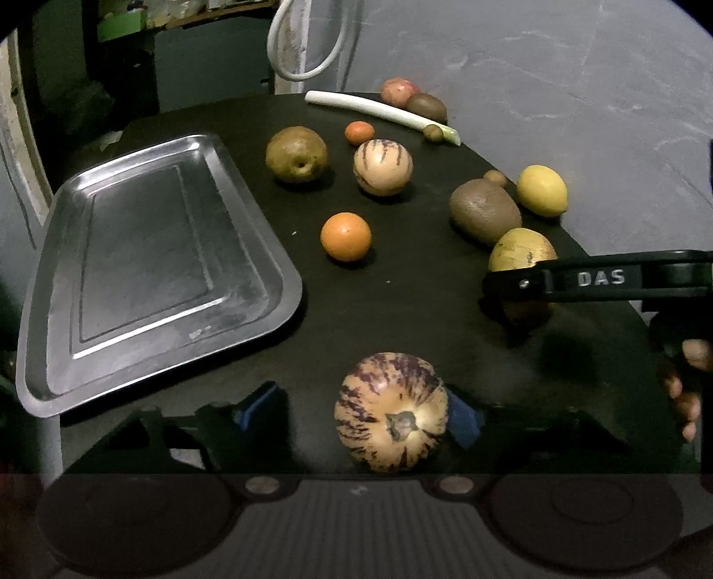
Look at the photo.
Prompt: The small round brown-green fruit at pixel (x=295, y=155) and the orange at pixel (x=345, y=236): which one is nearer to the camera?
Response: The orange

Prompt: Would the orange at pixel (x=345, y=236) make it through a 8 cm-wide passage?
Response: Yes

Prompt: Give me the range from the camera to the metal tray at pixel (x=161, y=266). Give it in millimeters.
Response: 214 mm

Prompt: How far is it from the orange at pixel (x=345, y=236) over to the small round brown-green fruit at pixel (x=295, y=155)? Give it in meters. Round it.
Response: 0.10 m

